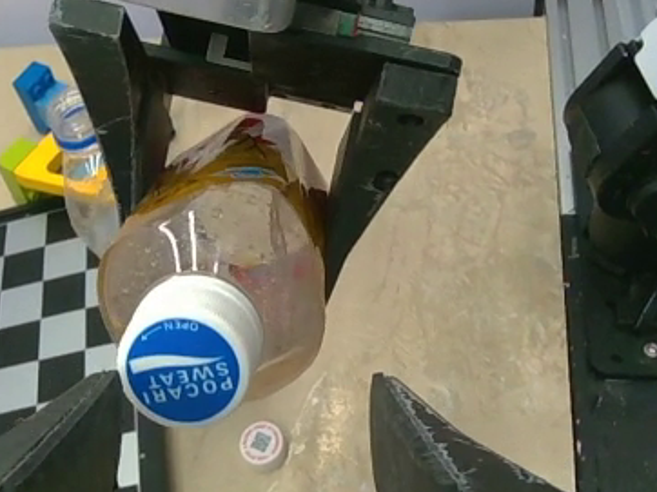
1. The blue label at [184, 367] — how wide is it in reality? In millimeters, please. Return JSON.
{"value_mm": 23}
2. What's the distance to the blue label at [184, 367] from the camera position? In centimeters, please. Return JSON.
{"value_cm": 14.7}
